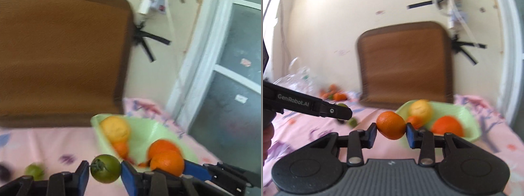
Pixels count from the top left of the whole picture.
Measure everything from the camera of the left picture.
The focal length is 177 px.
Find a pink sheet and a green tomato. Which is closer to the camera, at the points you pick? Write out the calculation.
Pink sheet: at (46, 145), depth ≈ 30.2 cm
Green tomato: at (106, 168), depth ≈ 13.9 cm
Depths: 13.9 < 30.2
Closer: green tomato
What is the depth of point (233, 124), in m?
0.463
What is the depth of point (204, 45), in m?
0.538
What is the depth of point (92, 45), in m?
0.402
